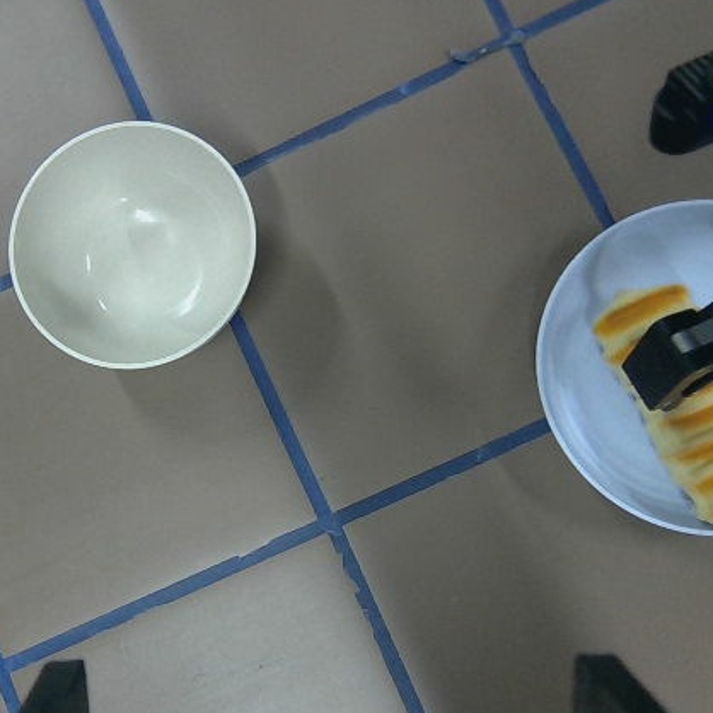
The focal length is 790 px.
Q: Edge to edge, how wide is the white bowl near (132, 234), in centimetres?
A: 14.9cm.
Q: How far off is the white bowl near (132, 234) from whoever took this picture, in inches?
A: 21.0in.
